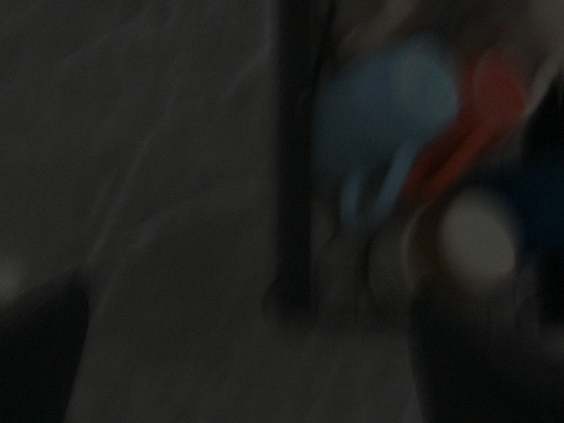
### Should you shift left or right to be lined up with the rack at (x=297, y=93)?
right

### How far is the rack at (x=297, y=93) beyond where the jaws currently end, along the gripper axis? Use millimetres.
268

